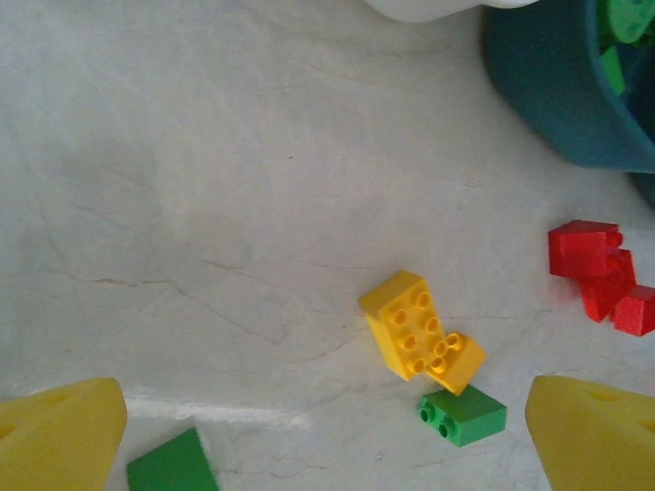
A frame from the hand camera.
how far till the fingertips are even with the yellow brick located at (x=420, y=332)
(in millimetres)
100
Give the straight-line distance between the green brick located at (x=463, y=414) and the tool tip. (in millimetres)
167
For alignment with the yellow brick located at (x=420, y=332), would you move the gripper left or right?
right
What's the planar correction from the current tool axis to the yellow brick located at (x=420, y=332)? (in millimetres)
right 51, down 60
